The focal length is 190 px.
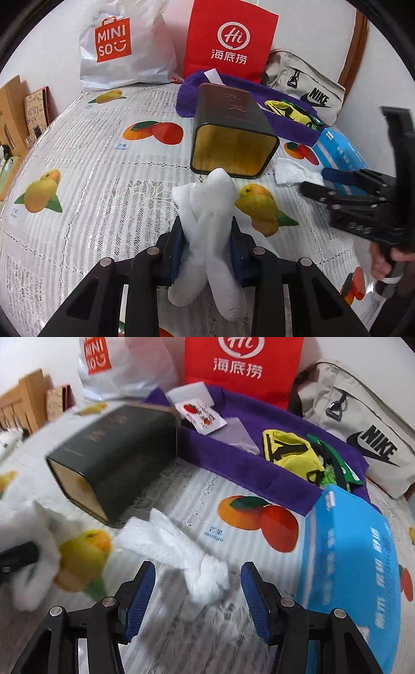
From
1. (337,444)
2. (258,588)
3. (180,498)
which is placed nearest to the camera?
(258,588)

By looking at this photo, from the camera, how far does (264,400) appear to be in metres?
0.324

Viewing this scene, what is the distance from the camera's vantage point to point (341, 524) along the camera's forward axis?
111mm

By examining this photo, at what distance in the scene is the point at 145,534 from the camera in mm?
133

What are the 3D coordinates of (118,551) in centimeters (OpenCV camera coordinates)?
(-7.3, 3.7, 13.8)

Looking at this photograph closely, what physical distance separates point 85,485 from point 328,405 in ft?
1.288

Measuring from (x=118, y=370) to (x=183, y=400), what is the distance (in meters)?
0.177

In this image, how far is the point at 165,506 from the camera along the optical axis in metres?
0.174

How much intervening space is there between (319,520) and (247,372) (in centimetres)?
31.1

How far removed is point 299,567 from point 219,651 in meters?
0.099

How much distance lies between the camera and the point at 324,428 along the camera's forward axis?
0.944ft

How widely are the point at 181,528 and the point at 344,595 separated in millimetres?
135

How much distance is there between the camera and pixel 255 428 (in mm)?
294

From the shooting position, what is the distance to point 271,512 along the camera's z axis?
18.4 centimetres

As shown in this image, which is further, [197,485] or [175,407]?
[175,407]

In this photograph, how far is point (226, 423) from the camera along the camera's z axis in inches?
10.67

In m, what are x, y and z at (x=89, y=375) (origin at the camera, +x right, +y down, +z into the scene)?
(-0.259, -0.301, 0.284)

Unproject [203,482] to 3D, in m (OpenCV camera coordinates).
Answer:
(-0.005, -0.024, 0.198)

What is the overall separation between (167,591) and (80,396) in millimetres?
799

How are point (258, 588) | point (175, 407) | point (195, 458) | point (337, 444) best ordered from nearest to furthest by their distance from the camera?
point (258, 588)
point (195, 458)
point (175, 407)
point (337, 444)

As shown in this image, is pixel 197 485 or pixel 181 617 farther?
pixel 197 485

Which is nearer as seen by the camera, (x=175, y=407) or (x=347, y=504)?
(x=347, y=504)

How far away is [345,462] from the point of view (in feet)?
0.781
